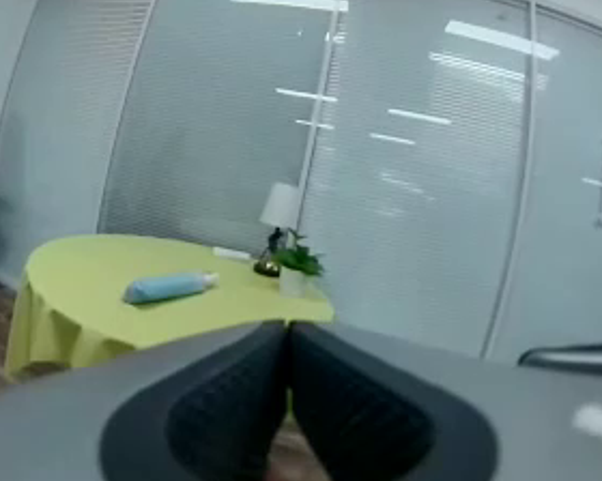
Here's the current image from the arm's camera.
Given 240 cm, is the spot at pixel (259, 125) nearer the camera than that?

Yes.

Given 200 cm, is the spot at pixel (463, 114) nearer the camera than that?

Yes.

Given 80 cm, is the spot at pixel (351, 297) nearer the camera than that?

No.

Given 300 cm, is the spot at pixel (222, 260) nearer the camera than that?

Yes.

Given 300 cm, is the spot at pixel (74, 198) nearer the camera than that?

Yes.

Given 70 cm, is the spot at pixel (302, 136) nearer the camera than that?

No.

